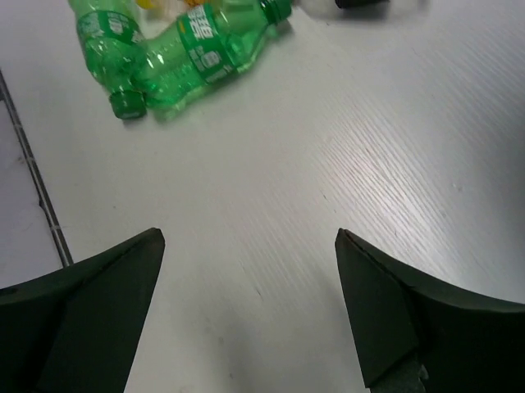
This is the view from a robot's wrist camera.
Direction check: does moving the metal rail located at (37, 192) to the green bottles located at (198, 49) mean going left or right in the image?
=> Right.
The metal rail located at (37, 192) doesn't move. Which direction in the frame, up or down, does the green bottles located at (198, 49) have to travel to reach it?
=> Down.
